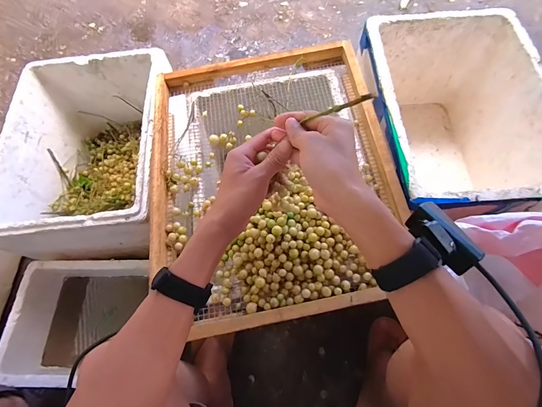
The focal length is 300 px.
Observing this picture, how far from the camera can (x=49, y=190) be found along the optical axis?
81.6 centimetres

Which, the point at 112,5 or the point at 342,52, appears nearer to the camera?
the point at 342,52

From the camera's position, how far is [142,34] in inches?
46.06

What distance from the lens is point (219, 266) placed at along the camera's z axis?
0.55 m

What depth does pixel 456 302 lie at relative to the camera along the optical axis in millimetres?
237

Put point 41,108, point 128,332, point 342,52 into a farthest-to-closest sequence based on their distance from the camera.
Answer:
point 41,108 → point 342,52 → point 128,332

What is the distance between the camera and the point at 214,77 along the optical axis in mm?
708

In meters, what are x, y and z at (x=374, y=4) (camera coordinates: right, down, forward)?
(0.412, -0.792, 1.141)

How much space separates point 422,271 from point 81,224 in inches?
24.51

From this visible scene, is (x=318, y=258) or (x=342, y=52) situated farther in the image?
(x=342, y=52)

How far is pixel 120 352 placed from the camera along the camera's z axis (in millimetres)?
308

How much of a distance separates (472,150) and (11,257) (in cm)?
131.6

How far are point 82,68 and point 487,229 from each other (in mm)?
978

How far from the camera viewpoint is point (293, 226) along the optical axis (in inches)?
20.92

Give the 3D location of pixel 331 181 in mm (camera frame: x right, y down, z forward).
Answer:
(58, -22, 287)

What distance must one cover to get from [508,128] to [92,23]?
1467 mm

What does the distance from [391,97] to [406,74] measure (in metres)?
0.29

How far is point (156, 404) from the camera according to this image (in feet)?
1.04

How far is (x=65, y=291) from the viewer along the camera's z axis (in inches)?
32.45

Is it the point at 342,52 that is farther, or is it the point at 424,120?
the point at 424,120

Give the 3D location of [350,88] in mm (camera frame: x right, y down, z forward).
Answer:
(184, -266, 676)

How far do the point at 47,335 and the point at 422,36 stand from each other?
3.844 ft

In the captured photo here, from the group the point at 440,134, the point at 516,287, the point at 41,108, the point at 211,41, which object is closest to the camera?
the point at 516,287
